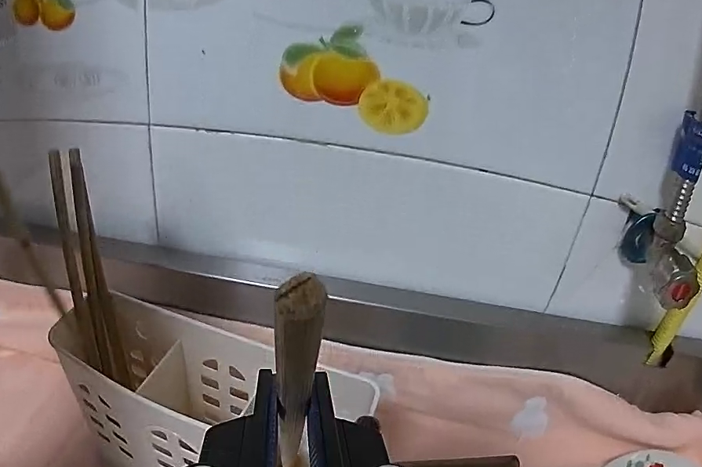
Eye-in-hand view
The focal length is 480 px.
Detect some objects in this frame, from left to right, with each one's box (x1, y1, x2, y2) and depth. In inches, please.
wooden chopstick: [48, 150, 107, 374], 11.6 in
wooden chopstick: [68, 148, 133, 389], 12.1 in
metal valve: [620, 211, 700, 310], 10.9 in

